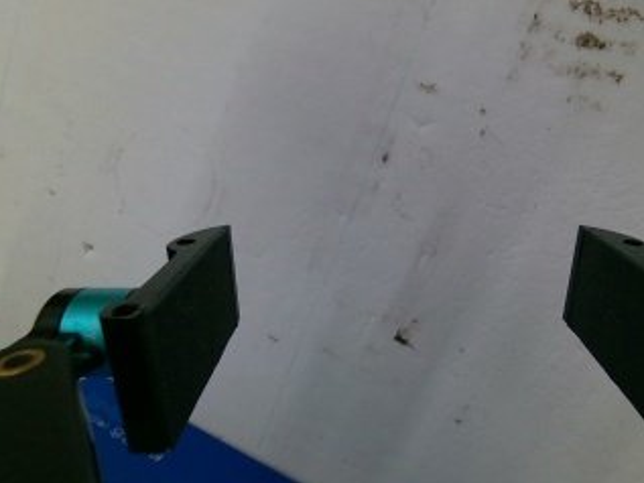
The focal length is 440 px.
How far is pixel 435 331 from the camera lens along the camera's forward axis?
17.9 centimetres

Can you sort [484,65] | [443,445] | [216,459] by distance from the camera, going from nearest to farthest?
[484,65]
[443,445]
[216,459]

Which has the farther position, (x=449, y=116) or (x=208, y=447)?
(x=208, y=447)

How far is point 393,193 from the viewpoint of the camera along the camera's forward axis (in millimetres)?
177

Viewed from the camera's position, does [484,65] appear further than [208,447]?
No

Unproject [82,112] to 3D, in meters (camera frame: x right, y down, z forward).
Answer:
(-0.107, -0.058, 0.208)

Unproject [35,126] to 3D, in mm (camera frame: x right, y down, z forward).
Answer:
(-131, -53, 216)

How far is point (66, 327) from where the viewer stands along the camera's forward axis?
0.080 meters

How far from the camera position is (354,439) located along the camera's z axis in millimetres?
195

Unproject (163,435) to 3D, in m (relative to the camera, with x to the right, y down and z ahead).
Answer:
(-0.026, 0.032, 0.075)

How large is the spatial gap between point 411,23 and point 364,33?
0.73 inches

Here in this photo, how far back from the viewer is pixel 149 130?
0.201 m

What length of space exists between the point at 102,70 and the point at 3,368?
6.76 inches

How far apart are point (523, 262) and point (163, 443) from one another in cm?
14.2

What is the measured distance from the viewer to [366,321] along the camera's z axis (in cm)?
18.7

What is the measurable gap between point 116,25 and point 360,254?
145 millimetres

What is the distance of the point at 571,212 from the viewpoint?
0.160m

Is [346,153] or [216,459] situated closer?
[346,153]

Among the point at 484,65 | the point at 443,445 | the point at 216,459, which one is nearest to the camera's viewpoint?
the point at 484,65

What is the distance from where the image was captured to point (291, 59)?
0.593 feet

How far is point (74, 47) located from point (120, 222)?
0.260 feet

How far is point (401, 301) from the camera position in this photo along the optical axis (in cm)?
18.2

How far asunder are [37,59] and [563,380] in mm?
267
